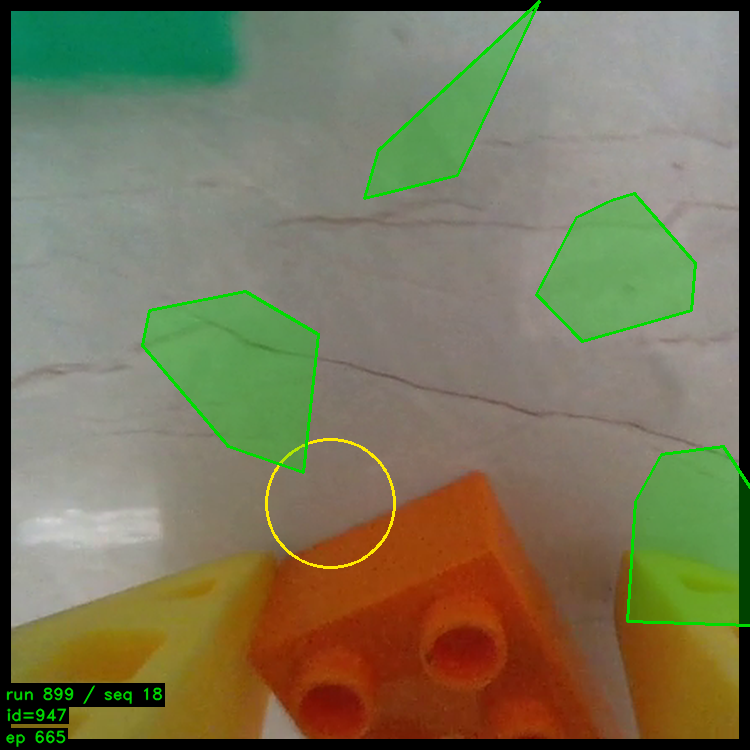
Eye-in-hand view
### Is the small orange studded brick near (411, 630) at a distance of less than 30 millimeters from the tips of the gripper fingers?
Yes.

